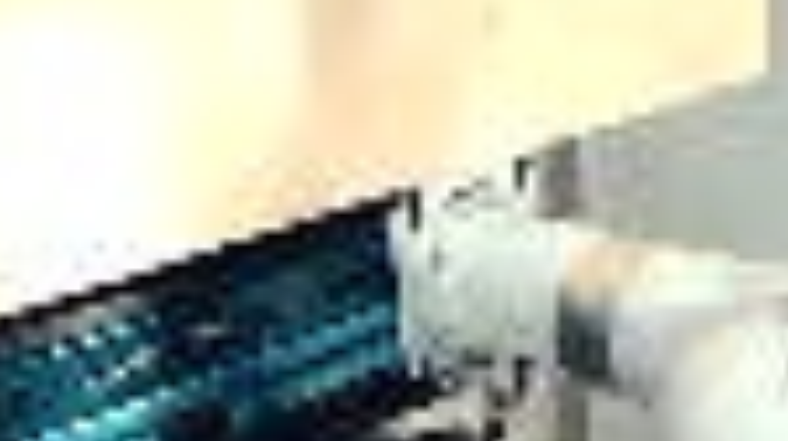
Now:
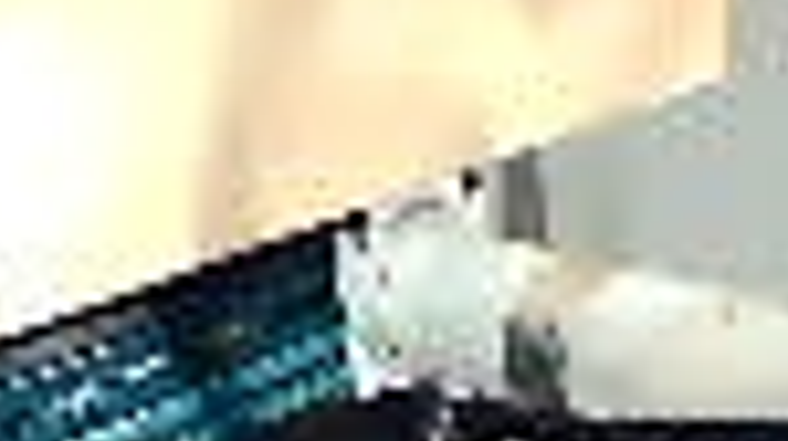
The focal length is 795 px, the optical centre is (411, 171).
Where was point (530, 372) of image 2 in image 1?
[581, 348]
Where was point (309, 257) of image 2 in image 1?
[364, 231]
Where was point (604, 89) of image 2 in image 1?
[647, 82]
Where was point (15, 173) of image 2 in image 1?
[85, 144]
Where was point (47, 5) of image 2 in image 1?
out of view
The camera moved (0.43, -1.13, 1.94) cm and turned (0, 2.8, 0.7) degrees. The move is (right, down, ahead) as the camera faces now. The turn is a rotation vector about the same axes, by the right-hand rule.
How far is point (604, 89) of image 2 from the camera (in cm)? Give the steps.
Same point in image 1: (647, 82)
Lens distortion: small
With the camera's turn undone = (647, 82) rotated by (0, -2.8, -0.7) degrees = (604, 81)
Disparity in y = 81 − 89 = -8 px, too small to triangulate
Depth by eye ≈ 61.1 cm
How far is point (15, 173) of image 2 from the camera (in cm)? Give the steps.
Same point in image 1: (85, 144)
Lens distortion: too large to triangulate
Depth by eye ≈ 32.9 cm
